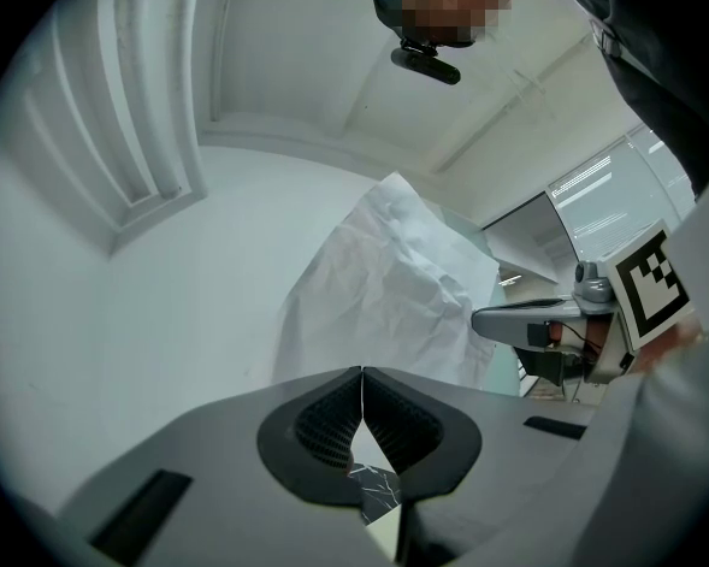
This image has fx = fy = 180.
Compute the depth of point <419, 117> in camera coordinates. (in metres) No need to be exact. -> 1.8 meters
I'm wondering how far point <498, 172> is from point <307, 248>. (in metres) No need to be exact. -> 2.7 meters
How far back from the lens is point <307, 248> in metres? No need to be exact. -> 1.1 meters
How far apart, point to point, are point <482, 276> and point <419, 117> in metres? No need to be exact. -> 2.7 meters
